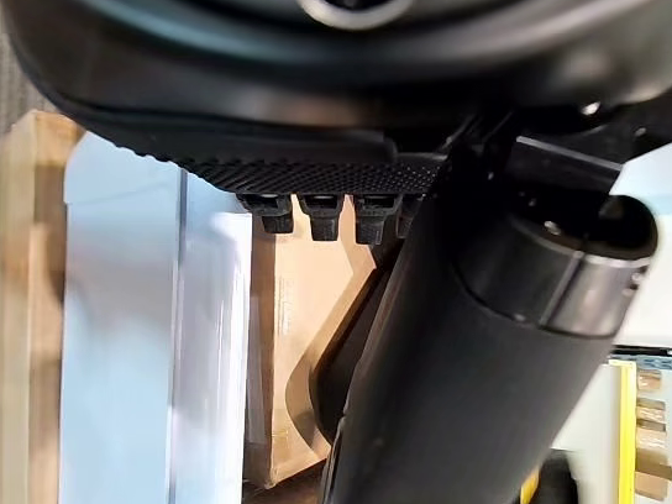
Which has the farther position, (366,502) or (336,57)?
(366,502)

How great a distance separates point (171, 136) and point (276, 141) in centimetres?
1.8

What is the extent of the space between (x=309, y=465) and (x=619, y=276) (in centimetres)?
28.8

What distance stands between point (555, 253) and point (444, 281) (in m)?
0.016

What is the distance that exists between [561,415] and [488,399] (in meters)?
0.014

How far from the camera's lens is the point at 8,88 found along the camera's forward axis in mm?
458

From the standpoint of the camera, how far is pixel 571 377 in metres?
0.059

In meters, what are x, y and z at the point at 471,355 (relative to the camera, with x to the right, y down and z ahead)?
(0.022, 0.017, 0.060)

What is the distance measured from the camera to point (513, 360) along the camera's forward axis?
0.192ft

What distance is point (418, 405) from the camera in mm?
67

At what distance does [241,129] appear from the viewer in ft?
0.203

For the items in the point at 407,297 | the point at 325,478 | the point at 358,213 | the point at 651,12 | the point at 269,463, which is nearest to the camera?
the point at 651,12

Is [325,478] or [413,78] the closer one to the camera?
[413,78]

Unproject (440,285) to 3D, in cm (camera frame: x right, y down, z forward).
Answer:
(1.7, 0.6, 6.0)

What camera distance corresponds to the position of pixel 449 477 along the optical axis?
6.9 centimetres

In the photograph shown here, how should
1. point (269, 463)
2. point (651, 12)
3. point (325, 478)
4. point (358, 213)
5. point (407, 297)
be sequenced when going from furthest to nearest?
point (269, 463) > point (358, 213) > point (325, 478) > point (407, 297) > point (651, 12)

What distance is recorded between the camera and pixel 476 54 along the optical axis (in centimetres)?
4.7

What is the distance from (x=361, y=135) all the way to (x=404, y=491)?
0.068 m

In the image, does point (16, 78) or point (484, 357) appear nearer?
point (484, 357)

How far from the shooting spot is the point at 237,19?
0.048 metres

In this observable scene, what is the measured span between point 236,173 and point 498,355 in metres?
0.066

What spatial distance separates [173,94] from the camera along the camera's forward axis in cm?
5.7

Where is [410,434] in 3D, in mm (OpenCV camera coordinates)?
(14, 34, 69)
